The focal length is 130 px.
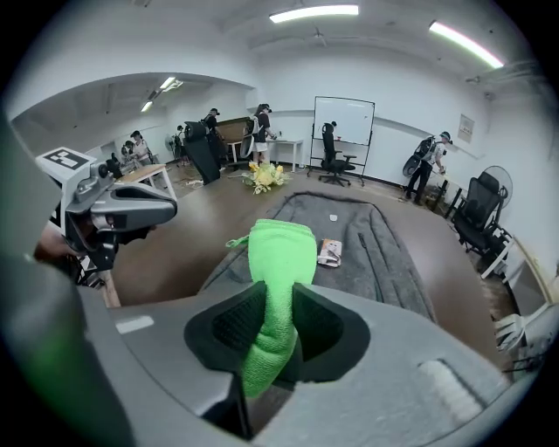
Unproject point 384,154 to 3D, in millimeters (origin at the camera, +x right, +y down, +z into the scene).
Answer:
(2254, -1357, 2259)

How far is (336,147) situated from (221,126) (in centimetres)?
359.0

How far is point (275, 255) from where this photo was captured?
109 millimetres

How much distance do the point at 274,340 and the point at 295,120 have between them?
358.1 centimetres

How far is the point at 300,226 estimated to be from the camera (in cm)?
13.0

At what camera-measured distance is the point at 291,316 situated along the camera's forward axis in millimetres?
95

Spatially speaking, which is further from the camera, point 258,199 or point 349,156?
point 349,156

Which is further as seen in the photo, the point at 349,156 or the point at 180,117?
the point at 180,117

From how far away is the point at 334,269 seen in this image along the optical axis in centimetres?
20.8

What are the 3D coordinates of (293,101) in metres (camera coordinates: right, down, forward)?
(0.281, -2.653, 2.434)

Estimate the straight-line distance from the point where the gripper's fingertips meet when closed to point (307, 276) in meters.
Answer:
0.032

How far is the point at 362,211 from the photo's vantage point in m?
0.313

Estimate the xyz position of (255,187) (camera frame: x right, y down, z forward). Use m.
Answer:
(-0.112, -0.134, 0.568)

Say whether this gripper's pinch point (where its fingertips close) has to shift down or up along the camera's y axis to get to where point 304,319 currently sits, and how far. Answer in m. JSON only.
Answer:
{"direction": "down", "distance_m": 0.022}

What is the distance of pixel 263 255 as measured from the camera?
0.111 m

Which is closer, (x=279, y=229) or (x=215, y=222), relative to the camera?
(x=279, y=229)

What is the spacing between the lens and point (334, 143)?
256.4 centimetres

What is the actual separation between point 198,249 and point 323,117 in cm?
301.9

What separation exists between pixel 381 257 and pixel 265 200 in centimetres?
39.3

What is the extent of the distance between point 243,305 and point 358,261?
0.208m

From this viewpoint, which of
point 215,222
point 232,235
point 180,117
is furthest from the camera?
point 180,117

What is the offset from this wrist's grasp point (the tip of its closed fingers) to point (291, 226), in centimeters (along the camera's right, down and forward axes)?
(1.7, -4.4, 1.9)

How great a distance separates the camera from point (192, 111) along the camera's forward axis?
3454 millimetres

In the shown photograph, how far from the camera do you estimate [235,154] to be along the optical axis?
10.884 ft

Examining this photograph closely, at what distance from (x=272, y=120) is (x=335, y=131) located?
1.628 metres

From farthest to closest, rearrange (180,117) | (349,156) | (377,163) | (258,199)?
(180,117), (377,163), (349,156), (258,199)

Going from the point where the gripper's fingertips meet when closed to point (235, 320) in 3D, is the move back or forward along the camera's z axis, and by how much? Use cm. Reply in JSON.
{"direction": "back", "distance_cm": 3.7}
